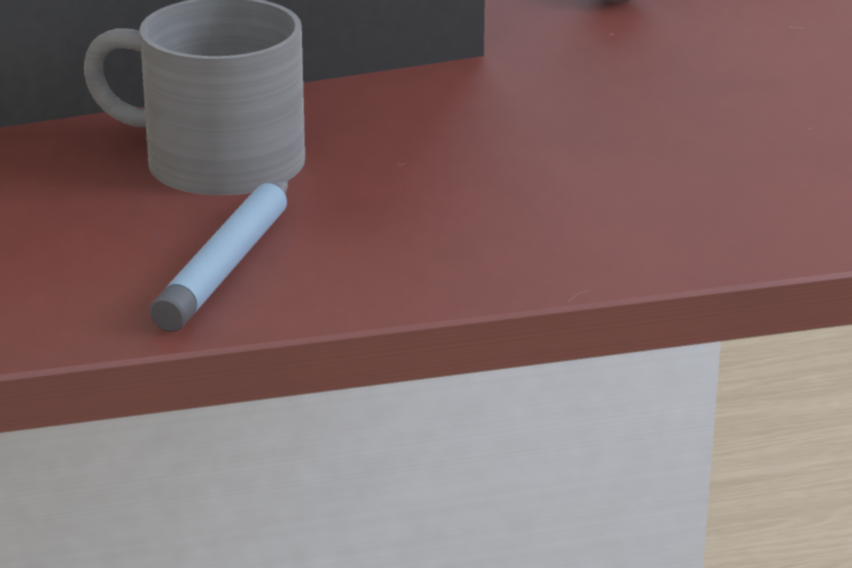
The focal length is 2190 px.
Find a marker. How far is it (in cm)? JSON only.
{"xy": [218, 256], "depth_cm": 102.3}
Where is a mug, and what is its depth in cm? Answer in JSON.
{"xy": [213, 98], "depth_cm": 108.7}
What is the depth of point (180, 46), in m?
1.149
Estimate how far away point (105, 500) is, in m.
2.106
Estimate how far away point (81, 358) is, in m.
0.973
